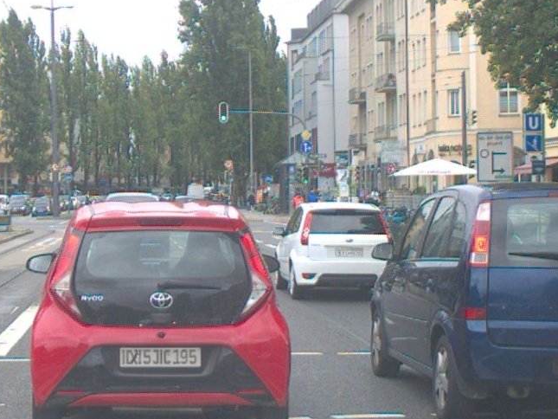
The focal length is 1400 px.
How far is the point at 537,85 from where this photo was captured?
1548 inches

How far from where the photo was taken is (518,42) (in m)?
39.0

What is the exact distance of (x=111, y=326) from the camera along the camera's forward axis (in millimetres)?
7983

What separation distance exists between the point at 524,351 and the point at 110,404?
2.69 metres

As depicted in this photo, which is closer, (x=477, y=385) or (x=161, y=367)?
(x=161, y=367)

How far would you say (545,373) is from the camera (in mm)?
8938

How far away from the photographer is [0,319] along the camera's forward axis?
56.6ft

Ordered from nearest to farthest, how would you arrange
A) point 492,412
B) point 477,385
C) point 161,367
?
point 161,367 → point 477,385 → point 492,412

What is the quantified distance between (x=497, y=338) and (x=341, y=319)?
8974 millimetres

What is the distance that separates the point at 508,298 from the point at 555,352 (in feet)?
1.42

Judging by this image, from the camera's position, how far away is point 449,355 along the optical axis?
9748 mm

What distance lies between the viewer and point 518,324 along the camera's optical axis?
8.98 m

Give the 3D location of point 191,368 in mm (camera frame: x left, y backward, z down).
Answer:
(511, -8108, 880)

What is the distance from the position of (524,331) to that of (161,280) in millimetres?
2407

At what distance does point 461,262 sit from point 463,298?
0.85 ft

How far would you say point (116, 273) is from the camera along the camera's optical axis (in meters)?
8.42

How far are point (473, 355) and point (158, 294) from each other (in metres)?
2.17

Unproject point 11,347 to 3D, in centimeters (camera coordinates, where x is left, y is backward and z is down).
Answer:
(271, -1403, 133)

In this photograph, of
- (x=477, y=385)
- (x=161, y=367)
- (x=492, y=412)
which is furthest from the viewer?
(x=492, y=412)

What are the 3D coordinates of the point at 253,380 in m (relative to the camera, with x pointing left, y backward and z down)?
(0.16, -8.21, 0.95)

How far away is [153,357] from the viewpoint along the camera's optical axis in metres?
8.11

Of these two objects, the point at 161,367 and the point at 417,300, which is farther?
the point at 417,300
